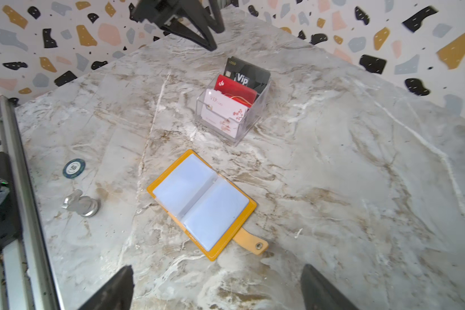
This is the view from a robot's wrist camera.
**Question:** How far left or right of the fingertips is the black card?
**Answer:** 6.3 cm right

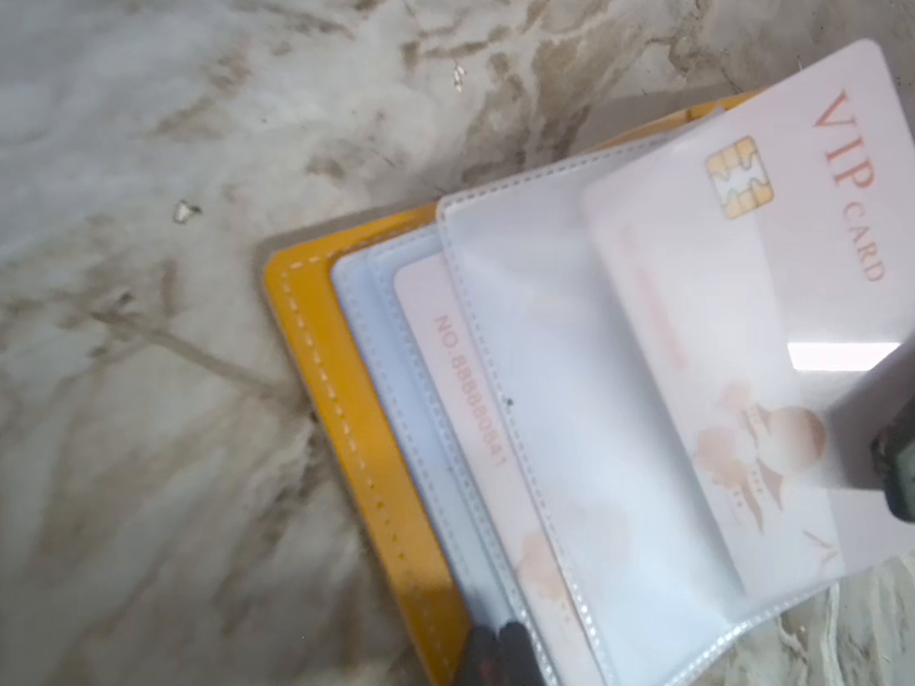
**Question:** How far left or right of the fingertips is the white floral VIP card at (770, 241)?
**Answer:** 4.9 cm right

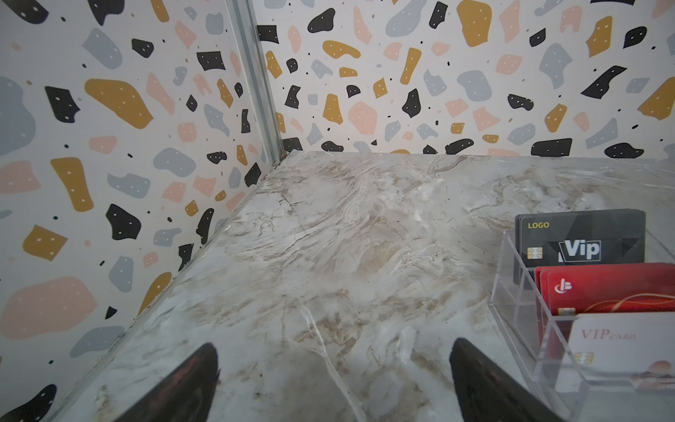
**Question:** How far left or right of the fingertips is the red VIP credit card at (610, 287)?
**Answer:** 18.7 cm right

